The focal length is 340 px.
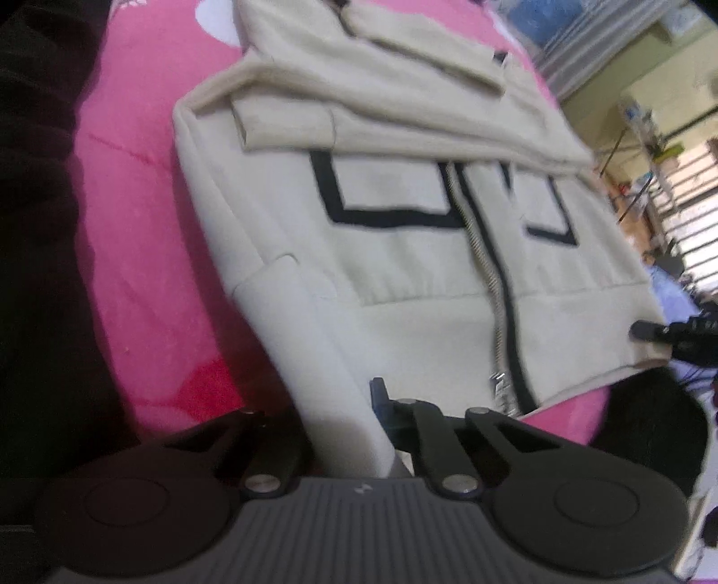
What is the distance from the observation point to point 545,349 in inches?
9.56

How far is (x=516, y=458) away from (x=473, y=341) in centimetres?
15.9

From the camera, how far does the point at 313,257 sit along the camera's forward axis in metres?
0.19

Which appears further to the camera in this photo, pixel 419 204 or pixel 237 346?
pixel 419 204

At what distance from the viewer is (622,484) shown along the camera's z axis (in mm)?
48

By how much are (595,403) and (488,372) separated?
0.592ft

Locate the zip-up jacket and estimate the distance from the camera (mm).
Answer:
[404, 251], 215 mm

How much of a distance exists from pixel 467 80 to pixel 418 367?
1.075 ft

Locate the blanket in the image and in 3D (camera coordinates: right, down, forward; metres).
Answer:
(143, 216), at (-0.124, -0.053, 0.156)

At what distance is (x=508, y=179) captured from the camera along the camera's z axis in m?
0.28

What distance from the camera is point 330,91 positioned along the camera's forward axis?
0.670 feet

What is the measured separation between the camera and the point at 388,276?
204mm

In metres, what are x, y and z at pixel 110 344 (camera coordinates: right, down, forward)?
(-0.129, 0.018, 0.136)

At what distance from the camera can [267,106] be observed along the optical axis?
19.1cm

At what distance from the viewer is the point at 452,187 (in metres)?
0.25

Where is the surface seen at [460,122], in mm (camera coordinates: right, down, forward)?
(89, -167, 257)

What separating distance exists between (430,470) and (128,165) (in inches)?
8.70

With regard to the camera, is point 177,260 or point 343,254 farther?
point 343,254

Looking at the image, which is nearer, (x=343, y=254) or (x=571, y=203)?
(x=343, y=254)
